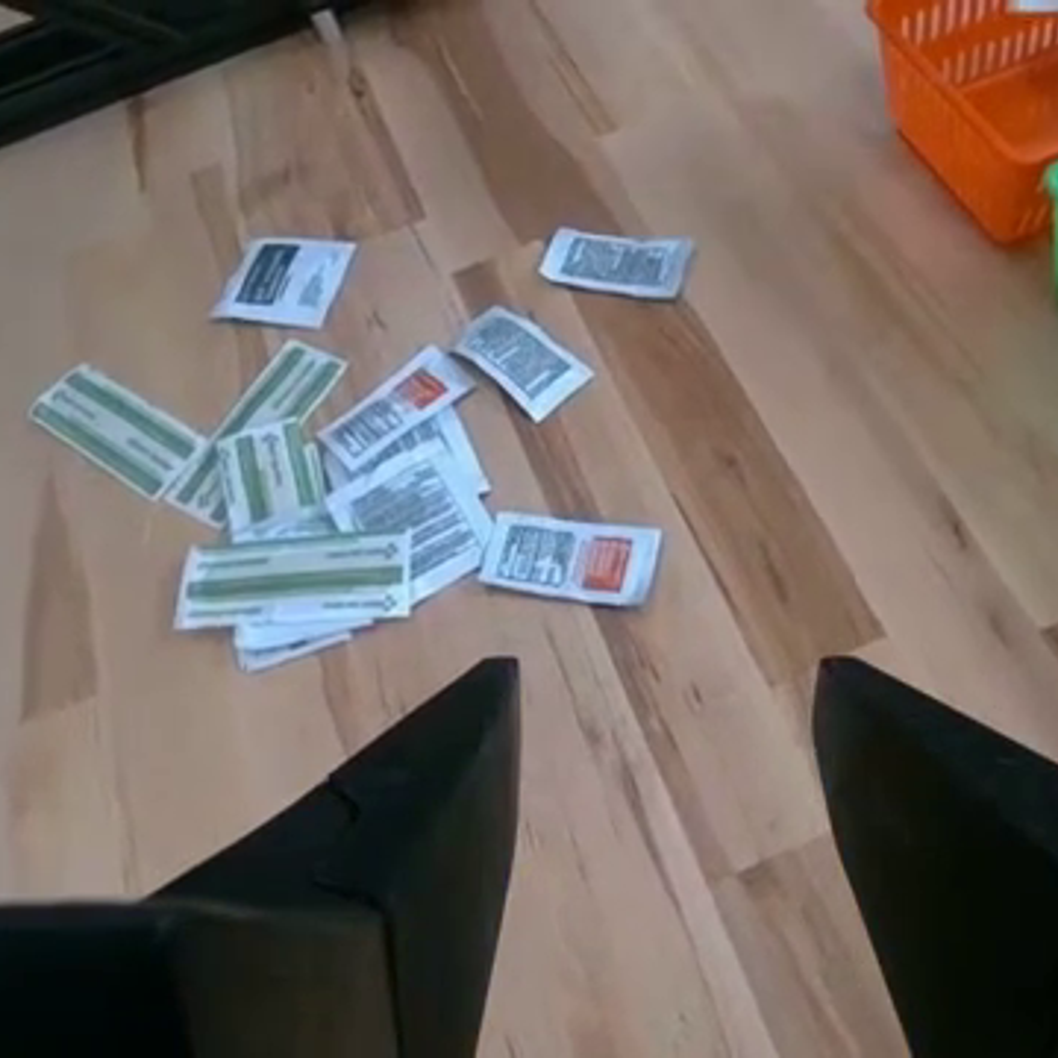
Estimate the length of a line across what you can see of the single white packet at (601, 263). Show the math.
Real size ≈ 6.3 cm
Opposite edges: (542, 260), (686, 269)
Size in pixels = √((686 - 542)² + (269 - 260)²) = 144 px
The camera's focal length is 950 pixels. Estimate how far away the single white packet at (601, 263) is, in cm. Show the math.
Distance = focal length × real size / size in pixels = 950 × 6.3 / 144 = 41.6 cm
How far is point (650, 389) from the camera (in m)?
0.378
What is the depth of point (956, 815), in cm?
7.3
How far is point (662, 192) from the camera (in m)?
0.428
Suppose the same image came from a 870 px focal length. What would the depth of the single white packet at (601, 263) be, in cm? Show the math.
Distance = focal length × real size / size in pixels = 870 × 6.3 / 144 = 38.1 cm
